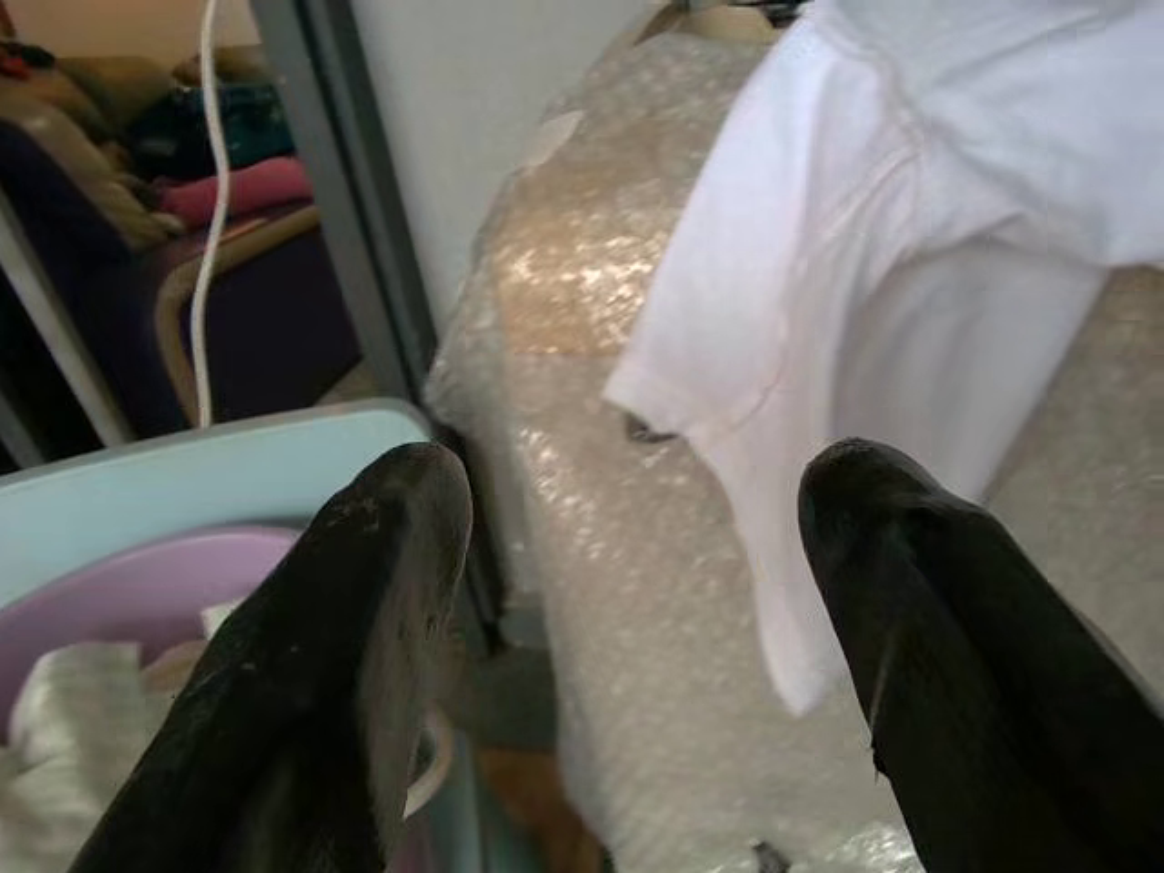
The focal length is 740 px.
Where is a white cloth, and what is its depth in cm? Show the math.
Pixel: (883, 271)
Opposite edges: (714, 153), (1036, 402)
Size in the image = √((1036 − 714)² + (402 − 153)²) = 407 px
Physical size ≈ 12.5 cm
Distance = focal length × physical size / size in the image = 740 × 12.5 / 407 = 22.7 cm
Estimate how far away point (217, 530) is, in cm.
54.4
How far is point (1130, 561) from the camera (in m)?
0.24
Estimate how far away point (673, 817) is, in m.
0.36
